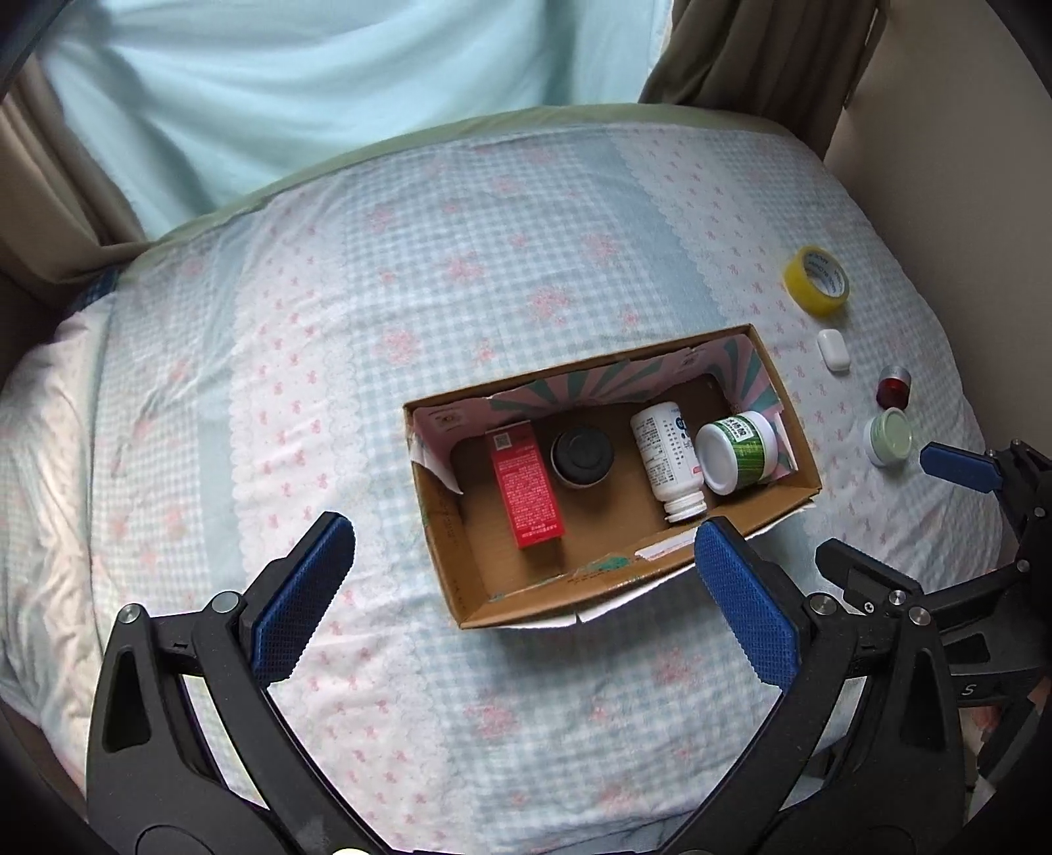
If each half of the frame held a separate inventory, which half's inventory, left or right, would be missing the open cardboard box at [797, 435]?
Left.
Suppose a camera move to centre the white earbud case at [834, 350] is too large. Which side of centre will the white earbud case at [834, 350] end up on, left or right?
Left.
